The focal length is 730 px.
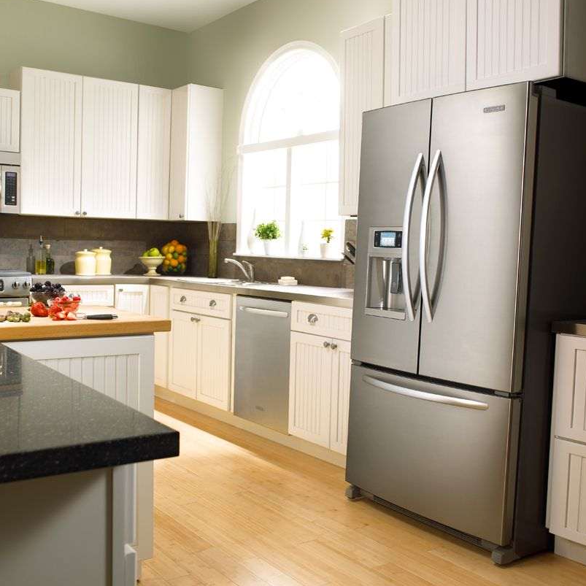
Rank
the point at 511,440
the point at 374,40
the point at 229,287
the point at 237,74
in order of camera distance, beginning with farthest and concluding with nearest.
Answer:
1. the point at 237,74
2. the point at 229,287
3. the point at 374,40
4. the point at 511,440

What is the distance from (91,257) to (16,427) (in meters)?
4.86

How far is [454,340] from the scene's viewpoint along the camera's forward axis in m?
2.83

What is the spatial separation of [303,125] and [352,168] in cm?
133

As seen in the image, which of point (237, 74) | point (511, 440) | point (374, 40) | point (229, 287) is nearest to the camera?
point (511, 440)

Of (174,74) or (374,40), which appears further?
(174,74)

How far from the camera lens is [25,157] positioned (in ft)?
17.0

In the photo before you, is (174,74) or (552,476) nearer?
(552,476)

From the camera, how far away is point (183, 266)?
5.99 metres

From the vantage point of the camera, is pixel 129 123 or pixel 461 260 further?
pixel 129 123

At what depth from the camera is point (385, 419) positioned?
3137mm

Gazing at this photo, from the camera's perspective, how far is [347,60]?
3882mm

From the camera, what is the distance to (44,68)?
18.2 feet

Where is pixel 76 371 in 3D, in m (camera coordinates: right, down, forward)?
(-0.69, 0.25, 2.31)

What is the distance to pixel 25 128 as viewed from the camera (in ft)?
17.0

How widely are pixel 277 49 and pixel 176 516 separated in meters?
3.39

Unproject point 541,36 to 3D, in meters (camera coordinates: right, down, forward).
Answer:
(0.93, -0.96, 2.75)

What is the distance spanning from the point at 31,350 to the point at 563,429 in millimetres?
1922

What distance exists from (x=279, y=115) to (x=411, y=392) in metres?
2.93

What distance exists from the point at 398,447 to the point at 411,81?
5.28 feet

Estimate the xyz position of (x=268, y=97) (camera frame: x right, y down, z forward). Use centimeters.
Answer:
(-18, -144, 538)

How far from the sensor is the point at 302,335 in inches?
155

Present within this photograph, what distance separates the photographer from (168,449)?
923mm
